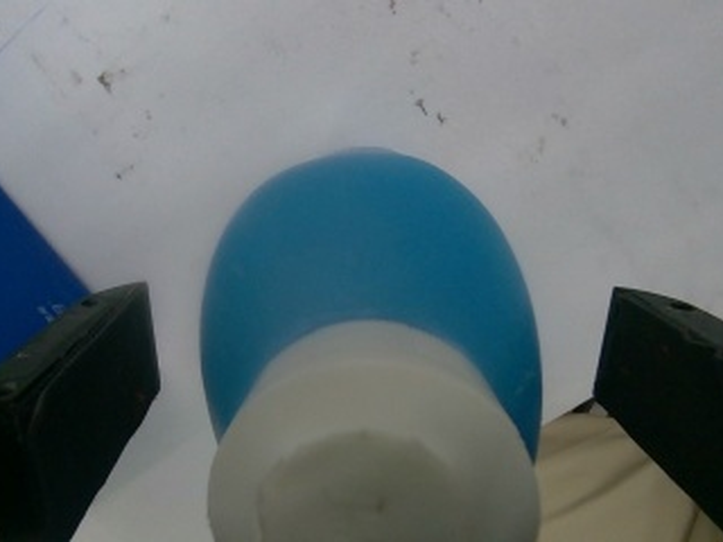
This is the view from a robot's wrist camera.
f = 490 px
From the viewpoint of this shot, is the surface at (3, 150) under 13 inches away? Answer yes or no.
Yes.

Point to a white cap, then give the depth in inches.
(371, 464), 2.4 inches

